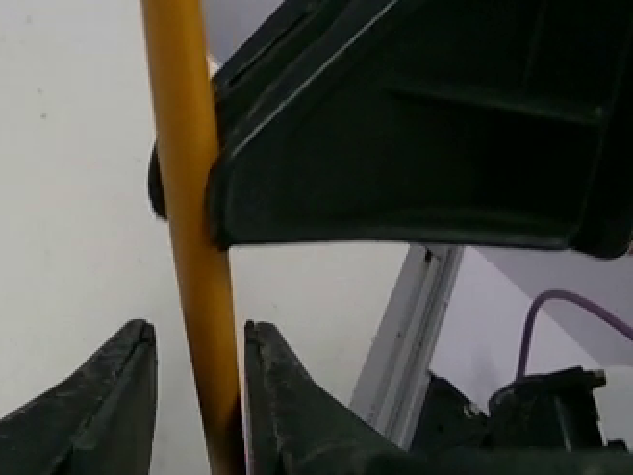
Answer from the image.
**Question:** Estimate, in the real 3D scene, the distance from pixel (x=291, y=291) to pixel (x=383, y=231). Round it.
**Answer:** The distance is about 45 cm.

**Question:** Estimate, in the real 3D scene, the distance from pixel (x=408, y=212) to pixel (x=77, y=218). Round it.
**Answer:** The distance is about 39 cm.

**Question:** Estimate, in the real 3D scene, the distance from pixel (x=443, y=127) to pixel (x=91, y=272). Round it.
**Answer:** The distance is about 37 cm.

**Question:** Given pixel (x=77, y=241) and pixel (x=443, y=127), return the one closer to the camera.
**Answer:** The closer one is pixel (x=443, y=127).

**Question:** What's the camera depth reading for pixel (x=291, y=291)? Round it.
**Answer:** 58 cm or so.

